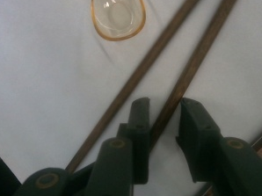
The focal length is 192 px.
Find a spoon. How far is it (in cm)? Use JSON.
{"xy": [118, 15], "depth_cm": 10.6}
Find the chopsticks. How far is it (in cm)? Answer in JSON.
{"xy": [190, 73], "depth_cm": 10.8}
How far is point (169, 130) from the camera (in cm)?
11.1
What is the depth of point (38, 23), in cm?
10.7
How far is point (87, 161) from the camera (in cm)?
11.4
